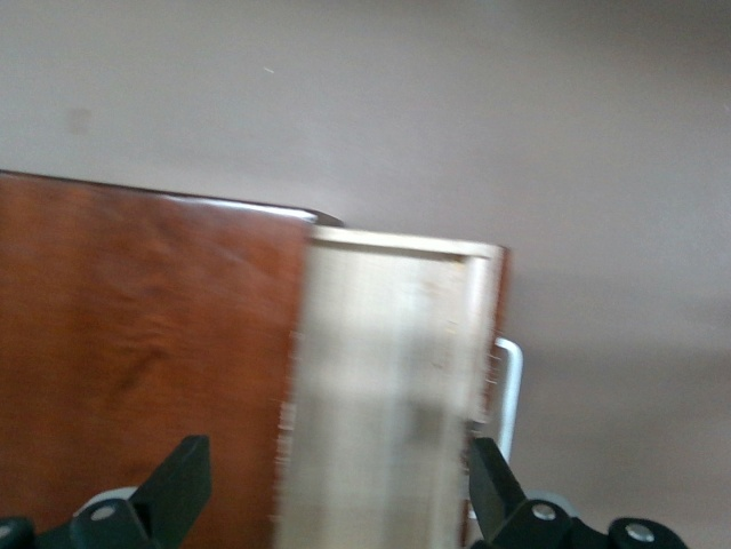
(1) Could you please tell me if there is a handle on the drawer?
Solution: Yes, there is.
(2) if the hand moves 14 centimetres straight ahead, does it still fall short of the drawer at (388, 378)
Answer yes or no.
Solution: yes
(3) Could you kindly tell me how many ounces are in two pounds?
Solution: 32 ounces
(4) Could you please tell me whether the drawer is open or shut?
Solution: The drawer is open.
(5) How should I move, left or right, to get my gripper in line with the drawer at (388, 378)?
Solution: right
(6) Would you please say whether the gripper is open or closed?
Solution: It is open.
